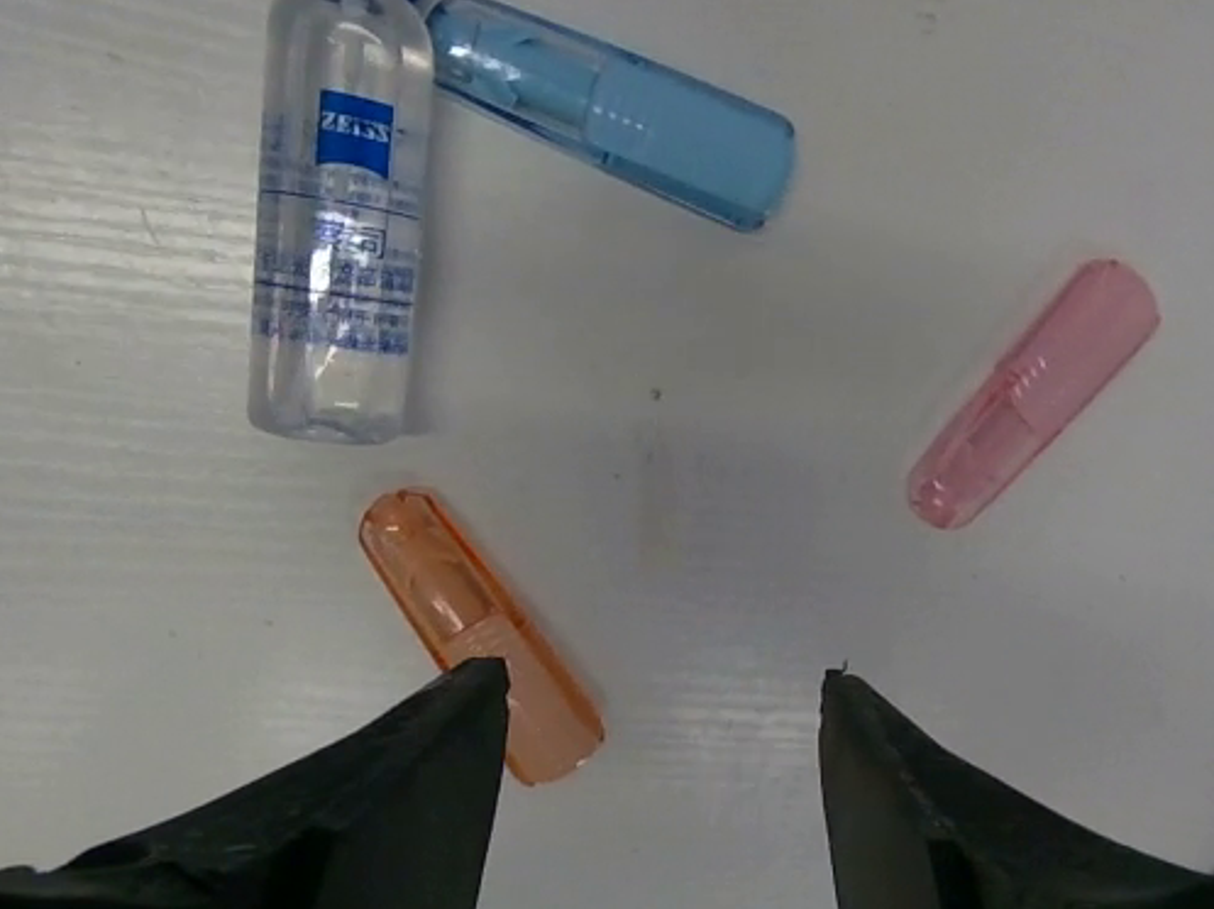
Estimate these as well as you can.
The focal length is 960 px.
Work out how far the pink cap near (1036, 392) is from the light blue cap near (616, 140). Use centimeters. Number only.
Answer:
12.7
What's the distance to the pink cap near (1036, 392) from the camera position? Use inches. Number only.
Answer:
10.1
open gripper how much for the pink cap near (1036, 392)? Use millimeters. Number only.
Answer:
26
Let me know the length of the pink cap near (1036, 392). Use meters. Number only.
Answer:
0.087
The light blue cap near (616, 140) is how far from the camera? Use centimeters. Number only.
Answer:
21.2
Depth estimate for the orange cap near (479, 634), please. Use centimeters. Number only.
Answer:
23.6
